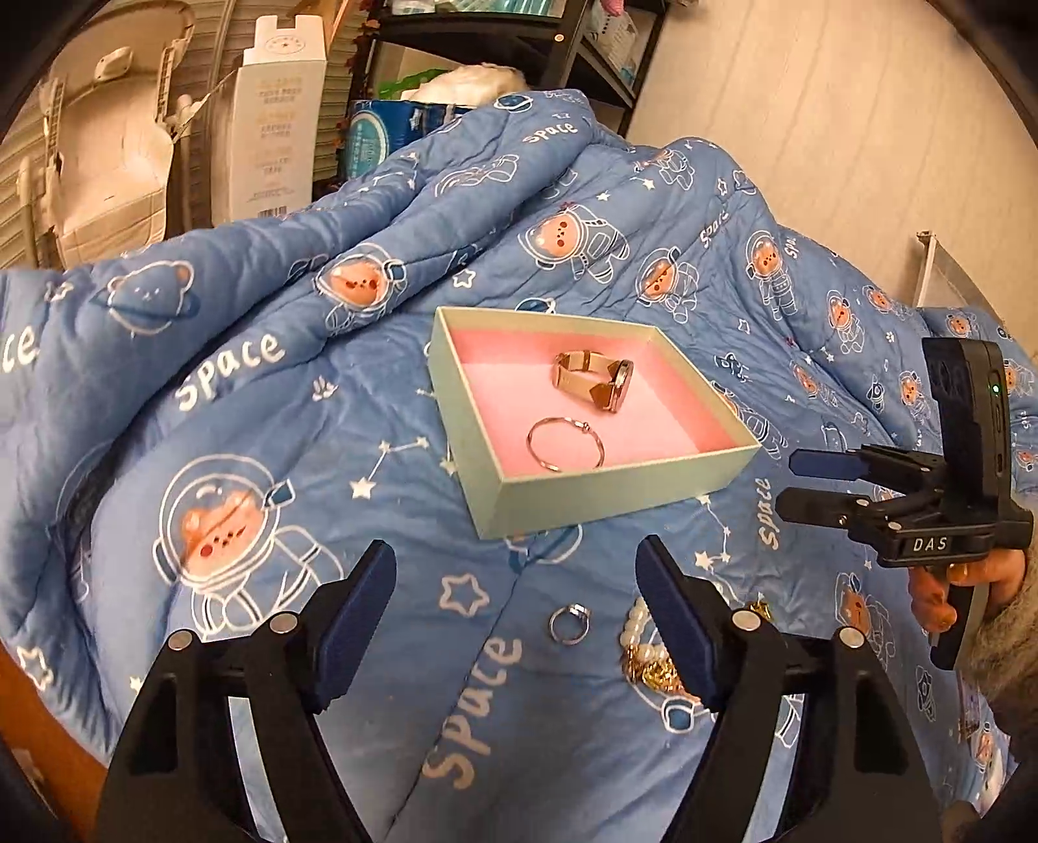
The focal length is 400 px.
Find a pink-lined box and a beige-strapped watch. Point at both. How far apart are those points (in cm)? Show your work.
Pink-lined box: at (675, 440), depth ≈ 30.2 cm
Beige-strapped watch: at (607, 396), depth ≈ 28.2 cm
Gap across the image ≈ 6.9 cm
Depth gap = 30.2 − 28.2 = 2.0 cm
Total distance = √(gap across the image² + depth gap²) = √(6.9² + 2.0²) = 7.2 cm
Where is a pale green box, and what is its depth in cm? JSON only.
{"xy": [503, 504], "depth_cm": 17.5}
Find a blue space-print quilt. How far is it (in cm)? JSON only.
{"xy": [218, 408], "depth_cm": 16.7}
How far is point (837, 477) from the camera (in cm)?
20.4
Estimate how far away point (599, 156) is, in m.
0.385
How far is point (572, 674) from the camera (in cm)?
15.4
